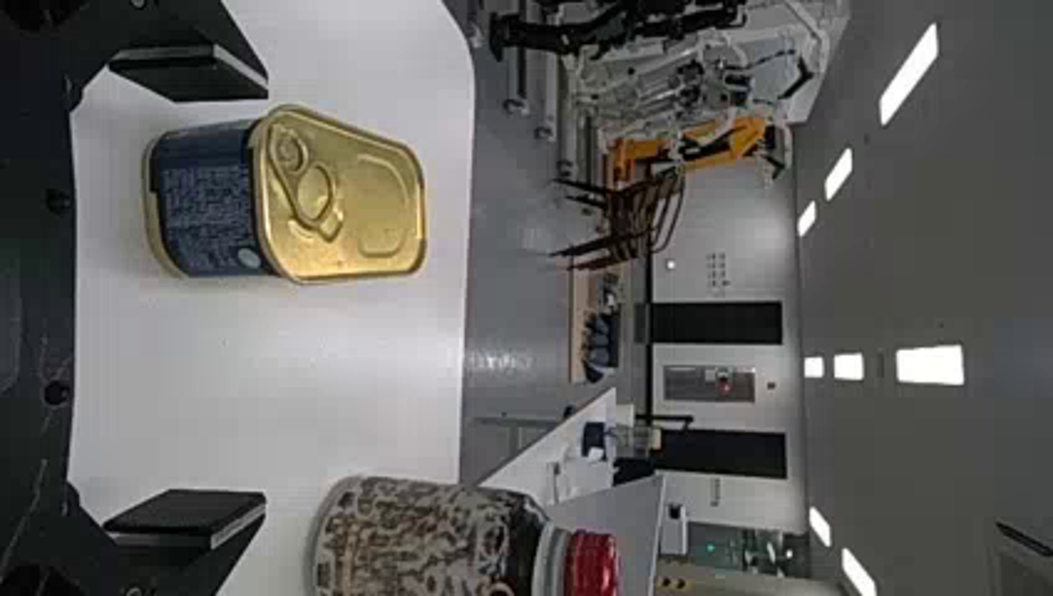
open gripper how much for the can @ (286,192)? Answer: about 2.0 in
